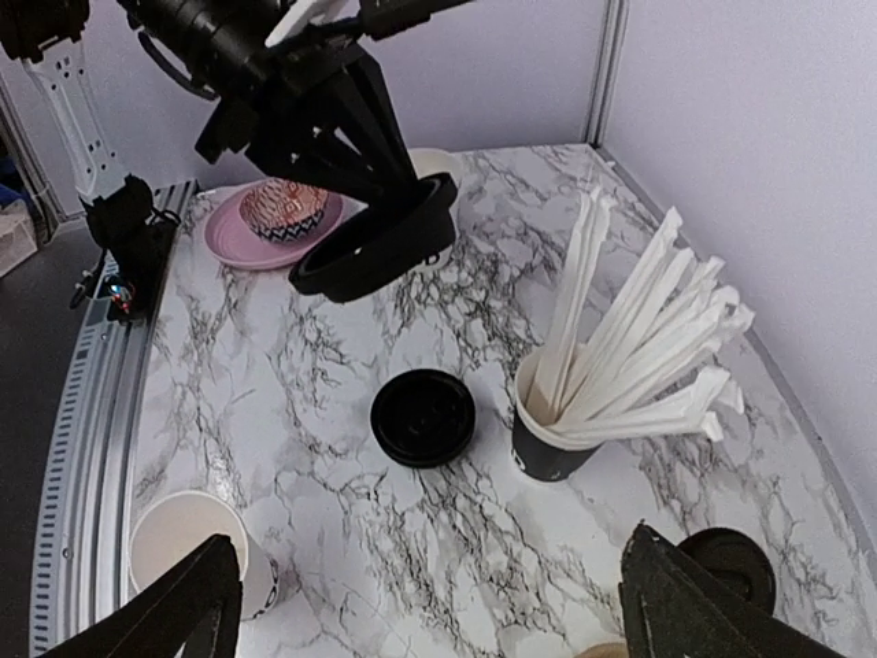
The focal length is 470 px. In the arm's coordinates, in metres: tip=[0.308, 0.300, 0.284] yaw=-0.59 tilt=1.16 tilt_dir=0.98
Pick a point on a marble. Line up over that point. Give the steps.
Marble: at (463, 558)
Where the gripper would land: (428, 635)
Gap right in the picture ≈ 0.028 m
Gap up in the picture ≈ 0.064 m
Picture right, in the arm's axes = (cos(yaw), sin(yaw)) = (cos(-0.59), sin(-0.59)) = (0.831, -0.556)
Picture up, in the arm's axes = (-sin(yaw), cos(yaw)) = (0.556, 0.831)
Move = gap right × picture right + gap up × picture up = 0.028 × (0.831, -0.556) + 0.064 × (0.556, 0.831) = (0.059, 0.038) m
New position = tip + move = (0.308, 0.300) + (0.059, 0.038) = (0.367, 0.338) m
Length of the move = √(0.059² + 0.038²) = 0.070 m
Lined up before the move (within 0.02 m)? 0.070 ≥ 0.02, so no
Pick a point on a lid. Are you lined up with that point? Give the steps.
Lid: at (425, 410)
Where the gripper would land: (428, 635)
Gap right in the picture ≈ -0.001 m
Gap up in the picture ≈ 0.186 m
Picture right, in the arm's axes = (cos(yaw), sin(yaw)) = (cos(-0.59), sin(-0.59)) = (0.831, -0.556)
Picture up, in the arm's axes = (-sin(yaw), cos(yaw)) = (0.556, 0.831)
Move = gap right × picture right + gap up × picture up = -0.001 × (0.831, -0.556) + 0.186 × (0.556, 0.831) = (0.103, 0.155) m
New position = tip + move = (0.308, 0.300) + (0.103, 0.155) = (0.411, 0.455) m
Length of the move = √(0.103² + 0.155²) = 0.186 m
Lined up (within 0.02 m)? 0.186 ≥ 0.02, so no
